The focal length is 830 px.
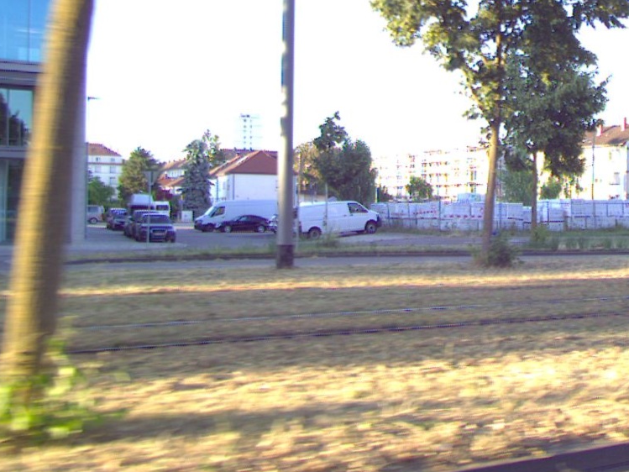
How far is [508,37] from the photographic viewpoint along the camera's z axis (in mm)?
18281

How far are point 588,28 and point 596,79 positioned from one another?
14.2m

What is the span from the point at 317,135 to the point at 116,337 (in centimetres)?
2138

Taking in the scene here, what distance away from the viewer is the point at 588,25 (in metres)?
18.2

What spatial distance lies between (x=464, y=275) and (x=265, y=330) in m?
7.42

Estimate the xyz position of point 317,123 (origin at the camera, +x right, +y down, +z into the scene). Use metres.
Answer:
(0.18, -3.97, 30.47)

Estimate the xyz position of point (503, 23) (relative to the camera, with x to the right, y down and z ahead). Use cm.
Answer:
(437, -471, 1852)

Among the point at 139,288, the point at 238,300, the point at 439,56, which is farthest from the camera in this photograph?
the point at 439,56

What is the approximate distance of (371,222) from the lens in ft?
156

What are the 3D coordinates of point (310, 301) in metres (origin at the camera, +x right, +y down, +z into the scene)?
(-0.01, 0.84, 11.38)

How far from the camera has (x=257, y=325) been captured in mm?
9249

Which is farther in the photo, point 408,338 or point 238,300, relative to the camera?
point 238,300

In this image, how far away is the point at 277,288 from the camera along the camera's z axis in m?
13.1

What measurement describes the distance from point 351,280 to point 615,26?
9.71 metres

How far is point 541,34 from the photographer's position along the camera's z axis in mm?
19998

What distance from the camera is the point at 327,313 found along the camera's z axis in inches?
397

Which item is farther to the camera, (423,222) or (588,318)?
(423,222)

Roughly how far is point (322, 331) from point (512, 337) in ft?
6.66

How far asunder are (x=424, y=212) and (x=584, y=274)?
33.5m

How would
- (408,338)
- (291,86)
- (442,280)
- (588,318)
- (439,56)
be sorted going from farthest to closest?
(439,56) → (291,86) → (442,280) → (588,318) → (408,338)

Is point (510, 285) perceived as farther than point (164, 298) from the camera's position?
Yes

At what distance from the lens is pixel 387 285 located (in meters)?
13.4

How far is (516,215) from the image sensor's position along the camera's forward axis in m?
47.8
